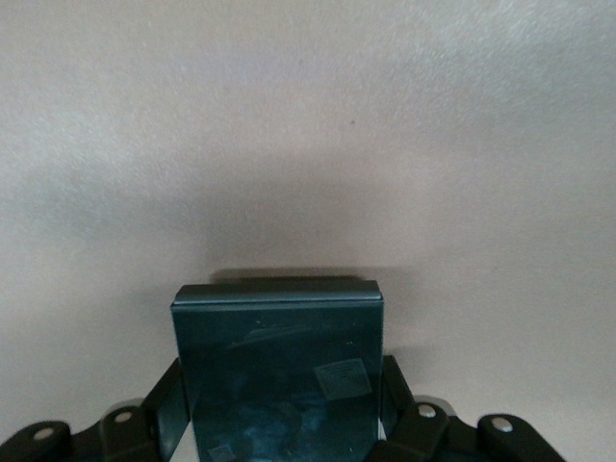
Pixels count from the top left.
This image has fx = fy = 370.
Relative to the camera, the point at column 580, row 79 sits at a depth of 4.7 in.
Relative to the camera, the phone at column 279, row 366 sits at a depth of 5.0 in.
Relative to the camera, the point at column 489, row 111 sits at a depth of 4.8 in.
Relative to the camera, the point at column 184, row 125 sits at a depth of 5.1 in.
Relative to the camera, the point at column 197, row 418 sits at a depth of 5.2 in.
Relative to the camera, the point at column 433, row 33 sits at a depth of 4.6 in.
